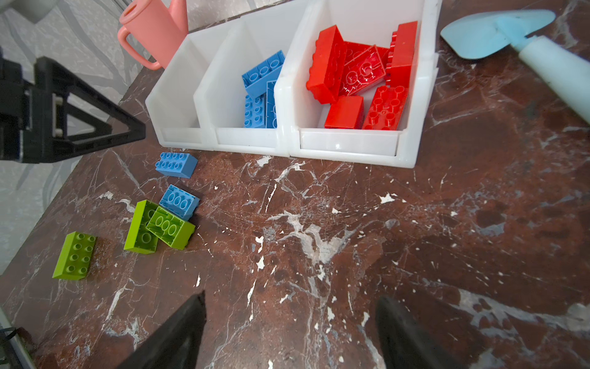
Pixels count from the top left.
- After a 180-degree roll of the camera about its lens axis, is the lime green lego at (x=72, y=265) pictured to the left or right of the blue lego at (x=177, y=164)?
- Right.
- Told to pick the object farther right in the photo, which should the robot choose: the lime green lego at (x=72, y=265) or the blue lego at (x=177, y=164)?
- The blue lego.
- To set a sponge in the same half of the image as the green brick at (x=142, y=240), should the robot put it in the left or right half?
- Left.
